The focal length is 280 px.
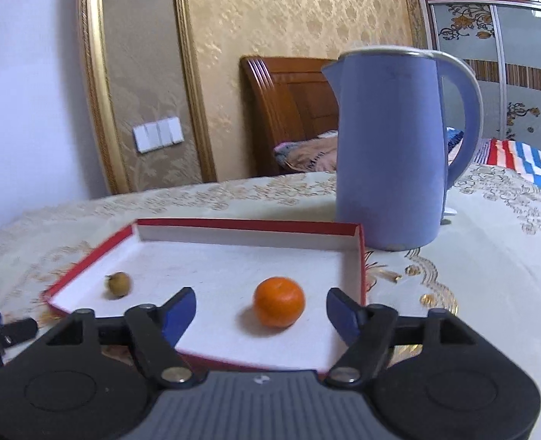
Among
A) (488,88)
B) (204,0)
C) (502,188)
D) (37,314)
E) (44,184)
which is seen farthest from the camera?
(488,88)

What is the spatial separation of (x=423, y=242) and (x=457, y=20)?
11.881ft

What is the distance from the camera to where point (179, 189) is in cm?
61.4

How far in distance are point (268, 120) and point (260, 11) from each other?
58.0 centimetres

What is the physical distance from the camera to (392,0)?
5.806 ft

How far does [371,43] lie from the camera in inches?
66.54

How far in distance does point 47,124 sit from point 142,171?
16.14 inches

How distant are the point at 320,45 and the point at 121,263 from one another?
5.114ft

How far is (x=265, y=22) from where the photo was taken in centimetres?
113.8

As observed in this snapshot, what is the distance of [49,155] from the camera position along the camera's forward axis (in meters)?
0.770

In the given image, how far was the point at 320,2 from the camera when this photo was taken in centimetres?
131.0

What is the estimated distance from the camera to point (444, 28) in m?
2.379

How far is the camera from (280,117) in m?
1.180

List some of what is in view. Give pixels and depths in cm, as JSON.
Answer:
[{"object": "red-edged box lid", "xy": [361, 256], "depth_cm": 26.9}, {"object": "small brown-green fruit", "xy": [118, 283], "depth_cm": 28.2}, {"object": "tall blue kettle", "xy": [392, 152], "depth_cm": 29.1}, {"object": "orange tangerine", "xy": [279, 302], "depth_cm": 22.3}]

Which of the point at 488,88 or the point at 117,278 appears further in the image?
the point at 488,88

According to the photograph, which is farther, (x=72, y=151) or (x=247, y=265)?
(x=72, y=151)

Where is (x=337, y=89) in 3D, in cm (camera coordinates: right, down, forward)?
(8.3, -15.9, 31.9)

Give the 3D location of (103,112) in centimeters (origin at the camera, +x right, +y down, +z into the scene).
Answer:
(-54.6, -35.4, 78.0)
